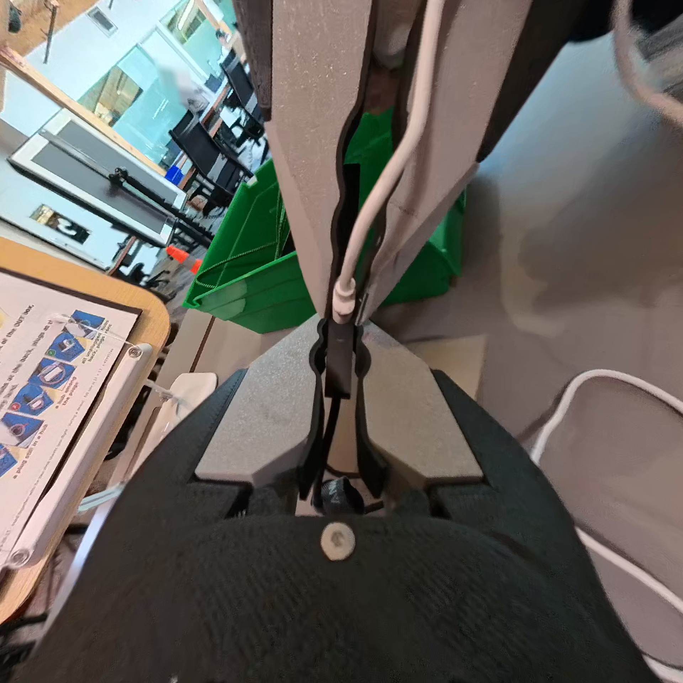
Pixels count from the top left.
Pixel (434,361) is how far from pixel (477,257) (millimetres)? Tell me briefly.
Answer:
Straight line: 93 millimeters.
Camera distance of pixel (434,361) (millimetres)? Answer in a sentence.
Answer:
That's 213 millimeters.
What's the length of the vector from pixel (676,284) to pixel (435,407) (millimetres)? Tell me briefly.
Answer:
Roughly 164 millimeters.
